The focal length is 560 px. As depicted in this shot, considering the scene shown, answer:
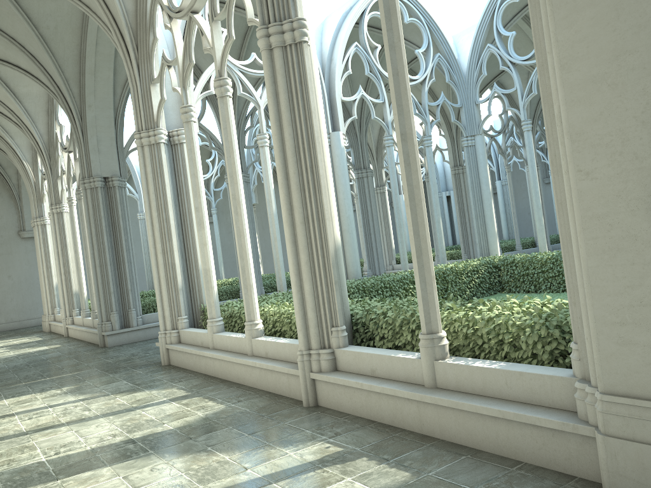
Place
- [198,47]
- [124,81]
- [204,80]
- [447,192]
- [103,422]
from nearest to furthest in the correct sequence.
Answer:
[103,422] < [204,80] < [124,81] < [198,47] < [447,192]

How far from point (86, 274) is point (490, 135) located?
18.5 metres

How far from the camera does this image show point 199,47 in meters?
14.8

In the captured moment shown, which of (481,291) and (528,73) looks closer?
(481,291)

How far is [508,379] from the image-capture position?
4089mm

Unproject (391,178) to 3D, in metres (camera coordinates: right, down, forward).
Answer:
(1.54, -1.53, 13.08)

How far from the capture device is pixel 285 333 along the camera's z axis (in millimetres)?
7657

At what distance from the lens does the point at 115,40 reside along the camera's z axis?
976 cm

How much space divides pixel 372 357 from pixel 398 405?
0.61 meters

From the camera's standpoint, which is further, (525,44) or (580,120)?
(525,44)

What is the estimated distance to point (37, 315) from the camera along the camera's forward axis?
79.0ft

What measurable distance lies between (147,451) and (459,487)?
2950 millimetres

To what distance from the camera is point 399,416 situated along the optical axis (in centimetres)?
489

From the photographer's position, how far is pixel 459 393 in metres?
4.44

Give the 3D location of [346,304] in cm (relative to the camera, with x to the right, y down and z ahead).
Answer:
(23, 66, 621)

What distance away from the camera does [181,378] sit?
8378 millimetres

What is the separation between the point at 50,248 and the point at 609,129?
20.4 meters

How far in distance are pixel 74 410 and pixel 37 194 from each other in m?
15.3

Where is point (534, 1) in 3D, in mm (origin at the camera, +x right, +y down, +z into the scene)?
(1346, -1559, 3623)

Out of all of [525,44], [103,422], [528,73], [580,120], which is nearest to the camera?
[580,120]

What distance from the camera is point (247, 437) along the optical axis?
5.18 metres

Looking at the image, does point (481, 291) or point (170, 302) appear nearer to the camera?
point (170, 302)

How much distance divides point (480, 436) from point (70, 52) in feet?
41.1
